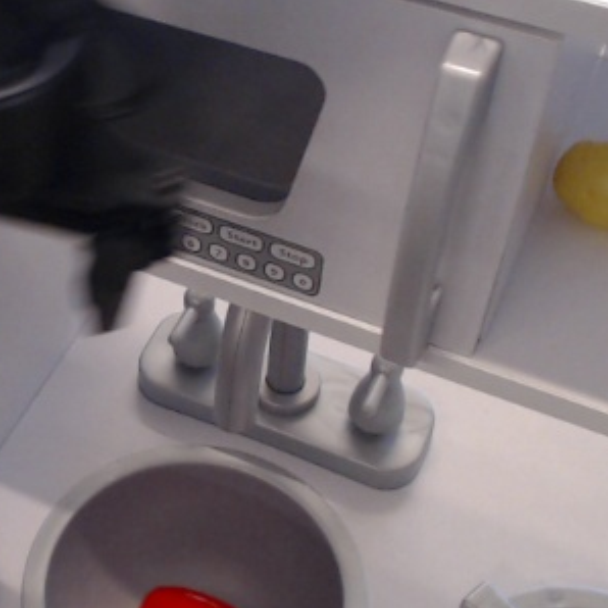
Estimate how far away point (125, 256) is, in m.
0.351
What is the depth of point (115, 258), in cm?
35.4
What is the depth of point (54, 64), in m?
0.303
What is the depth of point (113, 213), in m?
0.349
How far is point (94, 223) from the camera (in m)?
0.352
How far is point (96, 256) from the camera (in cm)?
35.5
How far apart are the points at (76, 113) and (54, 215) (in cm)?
3.1
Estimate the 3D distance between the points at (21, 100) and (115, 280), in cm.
7.5
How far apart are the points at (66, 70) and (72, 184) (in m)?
0.031
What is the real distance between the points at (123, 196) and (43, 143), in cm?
3.1
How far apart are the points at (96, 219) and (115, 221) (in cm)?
0.7
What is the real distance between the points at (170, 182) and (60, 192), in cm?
3.8
